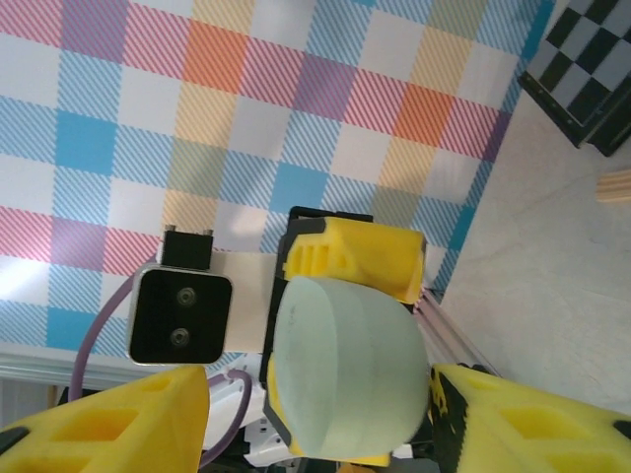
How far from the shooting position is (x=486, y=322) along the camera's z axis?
0.571 metres

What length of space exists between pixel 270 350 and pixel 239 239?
1.715 ft

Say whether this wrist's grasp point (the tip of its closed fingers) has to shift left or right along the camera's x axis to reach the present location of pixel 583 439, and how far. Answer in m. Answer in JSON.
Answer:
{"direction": "right", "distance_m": 0.041}

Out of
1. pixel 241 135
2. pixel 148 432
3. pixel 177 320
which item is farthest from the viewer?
pixel 241 135

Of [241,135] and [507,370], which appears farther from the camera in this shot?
[241,135]

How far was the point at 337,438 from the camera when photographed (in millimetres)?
80

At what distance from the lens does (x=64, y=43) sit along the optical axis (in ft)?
1.870

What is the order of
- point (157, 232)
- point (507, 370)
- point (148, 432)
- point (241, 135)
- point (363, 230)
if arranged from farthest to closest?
point (157, 232), point (241, 135), point (507, 370), point (363, 230), point (148, 432)

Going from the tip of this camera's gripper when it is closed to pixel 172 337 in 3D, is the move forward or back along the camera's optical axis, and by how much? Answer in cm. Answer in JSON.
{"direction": "forward", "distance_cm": 7.2}

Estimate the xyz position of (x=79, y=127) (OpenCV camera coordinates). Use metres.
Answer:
(-0.367, -0.175, 0.609)

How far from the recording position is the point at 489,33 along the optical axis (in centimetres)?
62.5

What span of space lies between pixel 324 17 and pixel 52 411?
0.642 meters

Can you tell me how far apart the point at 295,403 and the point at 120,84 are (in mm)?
641

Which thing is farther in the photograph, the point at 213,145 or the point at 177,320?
the point at 213,145

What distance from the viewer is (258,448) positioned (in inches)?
15.49

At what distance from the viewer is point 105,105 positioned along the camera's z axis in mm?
602

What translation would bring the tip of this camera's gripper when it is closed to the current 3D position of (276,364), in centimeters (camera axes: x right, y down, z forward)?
(-1.1, 0.1, 1.8)

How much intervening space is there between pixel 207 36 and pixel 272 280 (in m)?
0.520

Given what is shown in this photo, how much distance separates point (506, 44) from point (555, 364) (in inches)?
19.86

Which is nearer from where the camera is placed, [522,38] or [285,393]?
[285,393]

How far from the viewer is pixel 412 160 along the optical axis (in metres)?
0.678

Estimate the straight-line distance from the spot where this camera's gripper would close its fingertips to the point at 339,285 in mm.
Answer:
24

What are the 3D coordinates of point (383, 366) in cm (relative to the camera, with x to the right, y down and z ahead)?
(1.5, 2.6, 8.0)

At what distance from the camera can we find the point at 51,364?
73.3 cm

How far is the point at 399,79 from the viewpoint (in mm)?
631

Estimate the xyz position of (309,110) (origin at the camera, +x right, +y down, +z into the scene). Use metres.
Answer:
(-0.003, -0.207, 0.631)

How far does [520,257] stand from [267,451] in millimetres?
407
